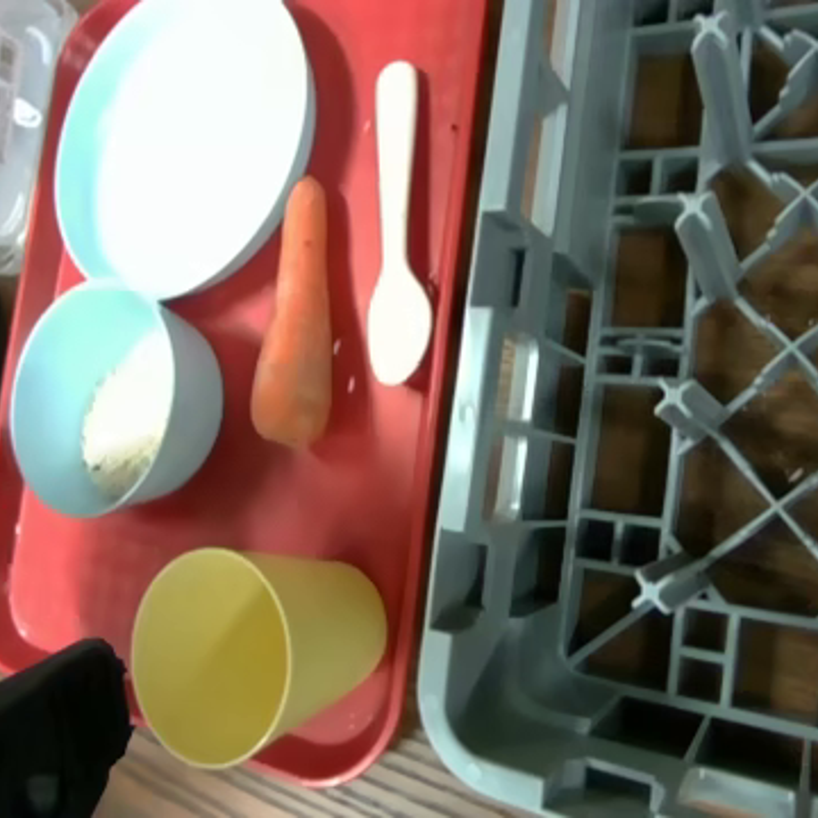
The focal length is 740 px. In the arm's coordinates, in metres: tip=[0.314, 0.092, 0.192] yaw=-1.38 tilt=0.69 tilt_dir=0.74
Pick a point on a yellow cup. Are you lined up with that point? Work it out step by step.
Yellow cup: at (255, 648)
Going straight down, the gripper lands at: (638, 595)
Error right in the picture ≈ -0.172 m
Error up in the picture ≈ -0.035 m
Picture right, in the arm's axes = (cos(yaw), sin(yaw)) = (cos(-1.38), sin(-1.38)) = (0.190, -0.982)
Picture up, in the arm's axes = (-sin(yaw), cos(yaw)) = (0.982, 0.190)
Move = error right × picture right + error up × picture up = -0.172 × (0.190, -0.982) + (-0.035) × (0.982, 0.190) = (-0.067, 0.162) m
Goal = tip + move = (0.314, 0.092) + (-0.067, 0.162) = (0.247, 0.254) m
Length of the move = √((-0.067)² + 0.162²) = 0.175 m
Lined up (within 0.02 m)? 0.175 ≥ 0.02, so no
